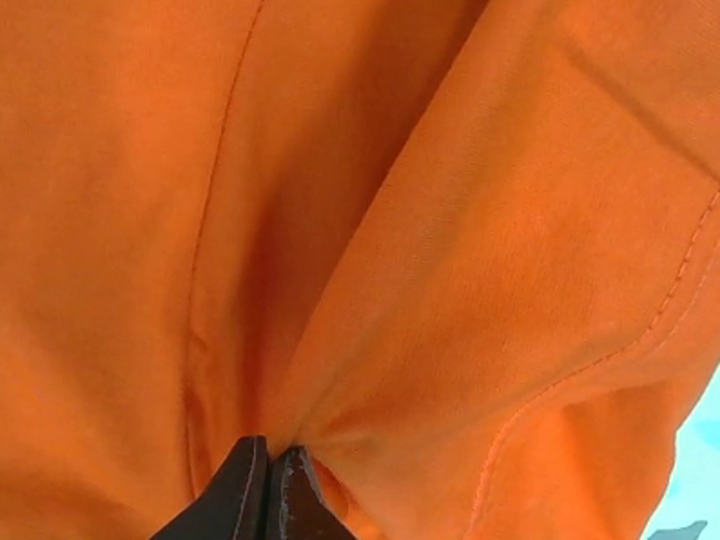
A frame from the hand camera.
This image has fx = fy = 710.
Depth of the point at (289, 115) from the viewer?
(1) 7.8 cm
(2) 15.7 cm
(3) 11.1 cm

2

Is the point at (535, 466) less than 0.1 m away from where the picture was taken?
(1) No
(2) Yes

1

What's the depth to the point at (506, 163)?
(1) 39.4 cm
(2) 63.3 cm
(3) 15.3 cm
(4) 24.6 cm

3

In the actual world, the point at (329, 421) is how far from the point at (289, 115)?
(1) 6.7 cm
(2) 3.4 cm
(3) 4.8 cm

1

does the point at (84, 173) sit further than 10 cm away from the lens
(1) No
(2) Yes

2

